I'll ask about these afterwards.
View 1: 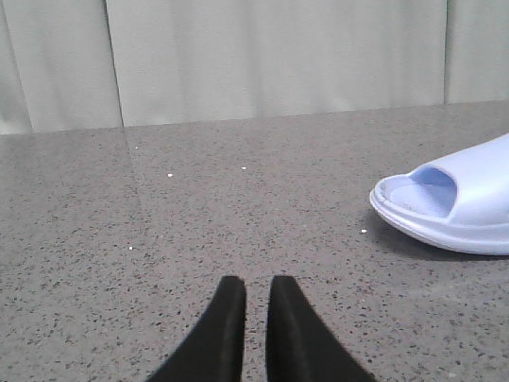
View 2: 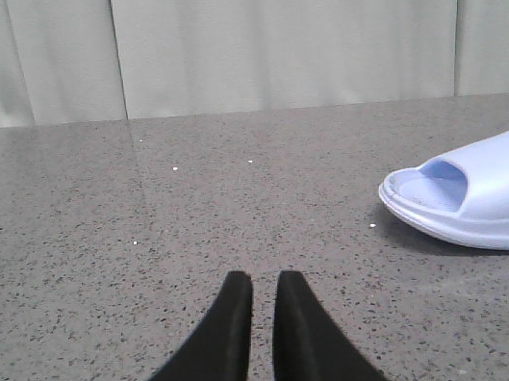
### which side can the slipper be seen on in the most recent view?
Right.

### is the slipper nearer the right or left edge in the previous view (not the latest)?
Right.

